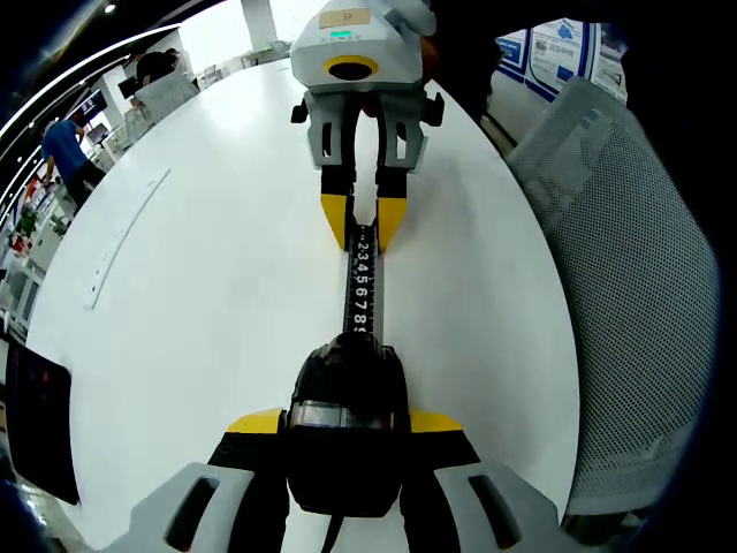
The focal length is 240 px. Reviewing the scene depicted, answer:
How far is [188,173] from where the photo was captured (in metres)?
0.314

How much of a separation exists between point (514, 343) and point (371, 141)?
0.298 m

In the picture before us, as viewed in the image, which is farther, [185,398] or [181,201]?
[181,201]

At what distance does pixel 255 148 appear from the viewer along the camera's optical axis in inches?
12.44

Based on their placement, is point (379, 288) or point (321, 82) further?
point (379, 288)

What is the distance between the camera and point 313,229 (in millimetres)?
219

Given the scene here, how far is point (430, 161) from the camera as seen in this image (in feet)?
0.861

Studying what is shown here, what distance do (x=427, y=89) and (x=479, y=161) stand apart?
0.368m

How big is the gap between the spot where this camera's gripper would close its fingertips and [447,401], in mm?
66

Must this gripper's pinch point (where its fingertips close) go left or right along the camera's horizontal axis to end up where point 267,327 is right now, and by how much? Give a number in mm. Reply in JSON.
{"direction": "left", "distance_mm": 71}

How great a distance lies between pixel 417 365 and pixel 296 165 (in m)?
0.266

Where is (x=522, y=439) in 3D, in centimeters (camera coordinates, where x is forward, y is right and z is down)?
(12.4, 12.0, 10.7)

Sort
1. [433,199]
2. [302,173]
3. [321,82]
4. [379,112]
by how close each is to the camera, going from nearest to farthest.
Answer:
[321,82]
[379,112]
[433,199]
[302,173]

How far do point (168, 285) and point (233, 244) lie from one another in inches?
3.43

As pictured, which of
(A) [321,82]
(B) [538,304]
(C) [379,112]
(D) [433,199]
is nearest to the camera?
(A) [321,82]

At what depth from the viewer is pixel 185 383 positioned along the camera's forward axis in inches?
6.21

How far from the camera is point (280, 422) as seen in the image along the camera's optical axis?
0.088 m

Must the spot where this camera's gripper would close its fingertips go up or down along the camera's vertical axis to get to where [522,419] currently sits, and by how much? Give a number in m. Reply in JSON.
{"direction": "down", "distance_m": 0.035}

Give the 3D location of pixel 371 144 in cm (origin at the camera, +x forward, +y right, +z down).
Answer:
(28.6, 2.0, -19.7)

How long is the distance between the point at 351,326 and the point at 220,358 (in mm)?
108

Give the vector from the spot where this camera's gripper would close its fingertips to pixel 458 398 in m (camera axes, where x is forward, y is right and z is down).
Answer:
(0.029, 0.066, 0.013)

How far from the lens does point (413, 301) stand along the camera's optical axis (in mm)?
180

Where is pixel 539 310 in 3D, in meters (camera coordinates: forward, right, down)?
(0.167, 0.157, 0.016)

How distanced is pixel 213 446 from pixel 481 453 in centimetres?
19.4

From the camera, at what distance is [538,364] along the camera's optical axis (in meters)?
0.148

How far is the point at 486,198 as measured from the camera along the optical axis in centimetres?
22.9
